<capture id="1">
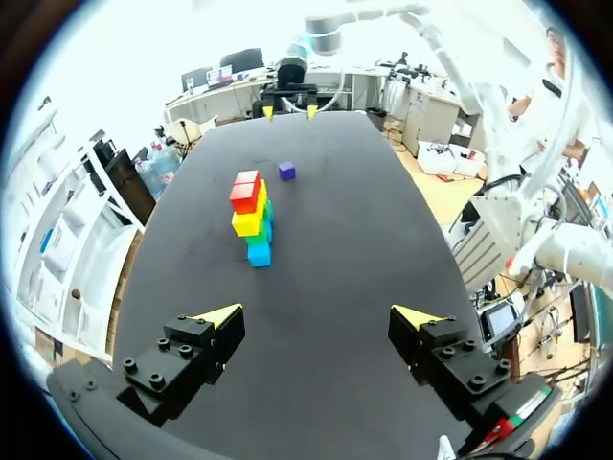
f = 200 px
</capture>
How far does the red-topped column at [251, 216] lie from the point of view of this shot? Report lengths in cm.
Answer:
27.2 centimeters.
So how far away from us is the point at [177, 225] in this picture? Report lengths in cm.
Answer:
38.5 centimeters.
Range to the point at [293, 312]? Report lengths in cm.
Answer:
27.9 centimeters.
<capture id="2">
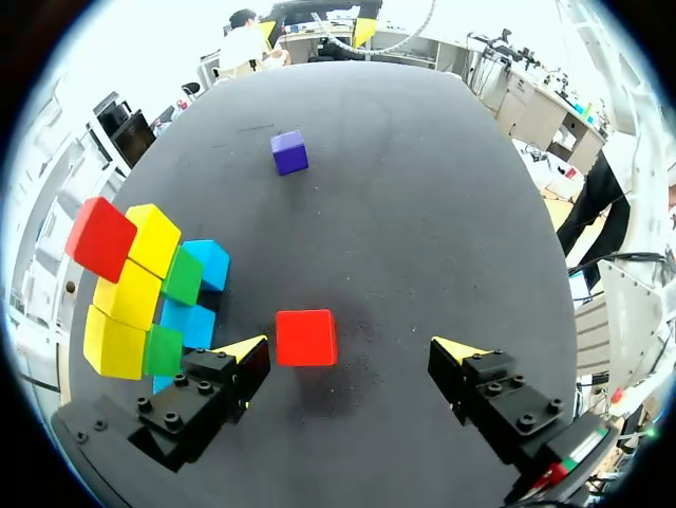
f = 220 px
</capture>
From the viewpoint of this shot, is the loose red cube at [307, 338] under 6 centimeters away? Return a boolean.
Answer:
False
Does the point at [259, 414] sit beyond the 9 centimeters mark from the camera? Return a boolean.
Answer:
True
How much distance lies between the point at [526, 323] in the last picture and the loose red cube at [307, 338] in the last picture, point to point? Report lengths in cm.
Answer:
17.6 centimeters.
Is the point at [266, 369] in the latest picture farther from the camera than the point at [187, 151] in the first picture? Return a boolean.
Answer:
False
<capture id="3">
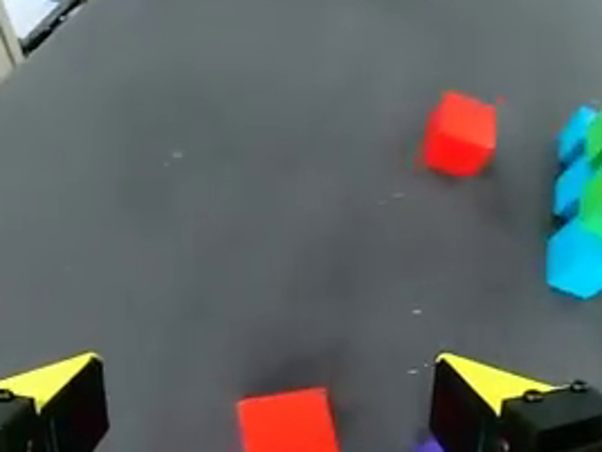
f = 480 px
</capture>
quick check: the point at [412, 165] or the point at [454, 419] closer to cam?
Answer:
The point at [454, 419].
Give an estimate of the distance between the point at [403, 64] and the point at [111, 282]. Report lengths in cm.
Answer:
22.0 centimeters.
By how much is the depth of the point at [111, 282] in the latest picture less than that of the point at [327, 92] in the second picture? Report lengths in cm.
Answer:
10.1 centimeters.
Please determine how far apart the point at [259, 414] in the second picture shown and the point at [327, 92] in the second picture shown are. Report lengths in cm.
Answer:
43.2 centimeters.
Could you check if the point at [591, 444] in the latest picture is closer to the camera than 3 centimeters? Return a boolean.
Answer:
False
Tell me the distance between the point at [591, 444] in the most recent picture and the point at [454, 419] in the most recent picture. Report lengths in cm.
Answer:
3.2 centimeters.
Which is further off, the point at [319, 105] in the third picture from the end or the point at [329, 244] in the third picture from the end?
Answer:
The point at [319, 105] in the third picture from the end.
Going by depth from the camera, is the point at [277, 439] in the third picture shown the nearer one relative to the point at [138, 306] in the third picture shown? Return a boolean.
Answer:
True
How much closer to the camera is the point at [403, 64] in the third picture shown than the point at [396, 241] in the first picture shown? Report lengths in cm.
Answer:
5.4 centimeters.
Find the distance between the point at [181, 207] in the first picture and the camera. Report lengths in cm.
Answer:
42.1 centimeters.
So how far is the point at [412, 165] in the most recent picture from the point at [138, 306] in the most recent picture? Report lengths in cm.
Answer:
15.9 centimeters.
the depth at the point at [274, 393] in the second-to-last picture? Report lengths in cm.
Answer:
12.5 centimeters.
